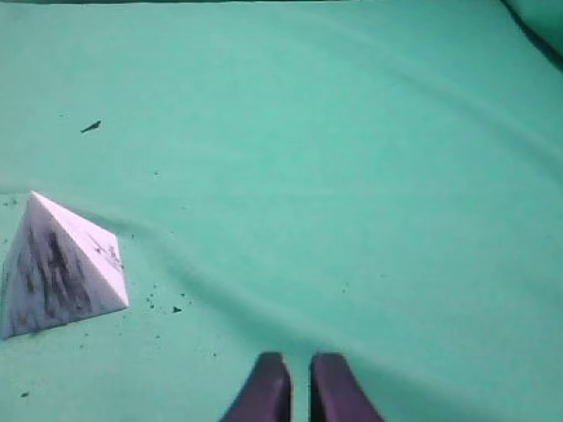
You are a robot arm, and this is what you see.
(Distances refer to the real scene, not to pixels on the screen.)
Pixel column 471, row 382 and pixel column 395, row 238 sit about 3.7 inches from each other.
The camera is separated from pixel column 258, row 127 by 17.0 inches.
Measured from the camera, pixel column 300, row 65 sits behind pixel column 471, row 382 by 9.3 inches.
